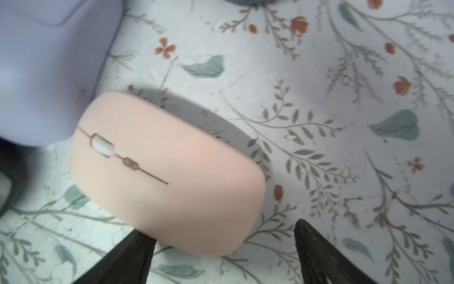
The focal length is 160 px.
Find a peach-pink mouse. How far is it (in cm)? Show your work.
Location: (163, 175)
Opposite edges: (75, 130), (253, 224)
Span in pixels = √((253 − 75)² + (224 − 130)²) = 201 px
True span ≈ 10.6 cm
Depth = focal length × true span / span in pixels = 160 × 10.6 / 201 = 8.4 cm
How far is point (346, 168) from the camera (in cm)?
10.5
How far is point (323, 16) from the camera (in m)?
0.105
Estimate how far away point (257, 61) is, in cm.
10.4
